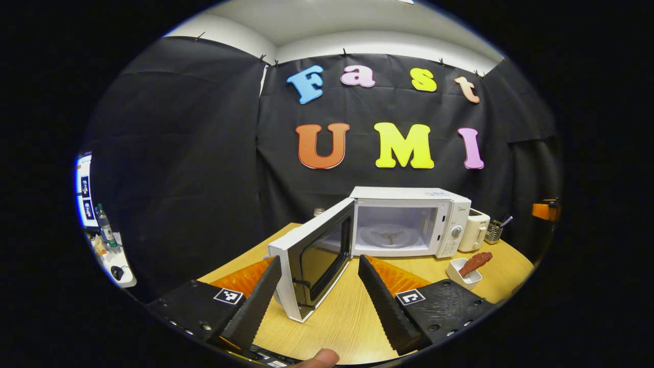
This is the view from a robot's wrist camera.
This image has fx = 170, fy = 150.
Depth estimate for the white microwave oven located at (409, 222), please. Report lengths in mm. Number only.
650

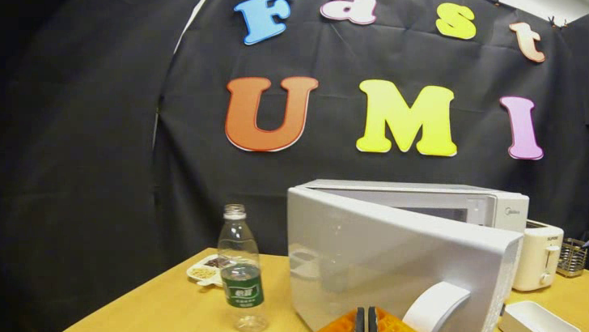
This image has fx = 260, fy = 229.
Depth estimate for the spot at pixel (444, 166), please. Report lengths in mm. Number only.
752

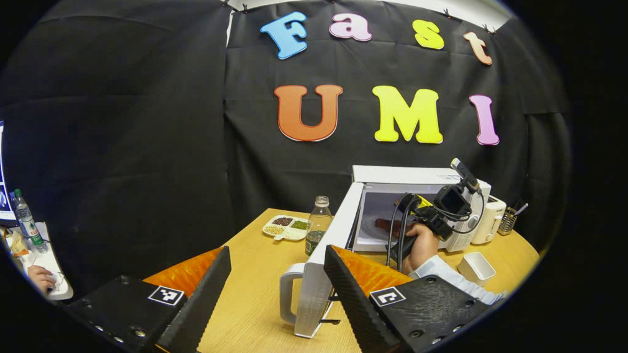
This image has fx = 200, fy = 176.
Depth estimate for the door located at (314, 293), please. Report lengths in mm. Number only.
162

